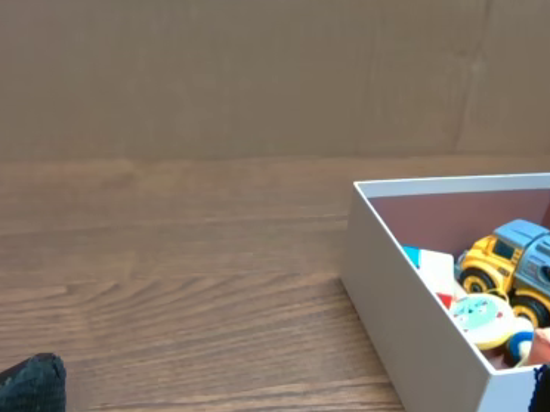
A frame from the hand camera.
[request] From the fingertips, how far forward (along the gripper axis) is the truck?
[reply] 22.2 cm
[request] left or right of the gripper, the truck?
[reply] right
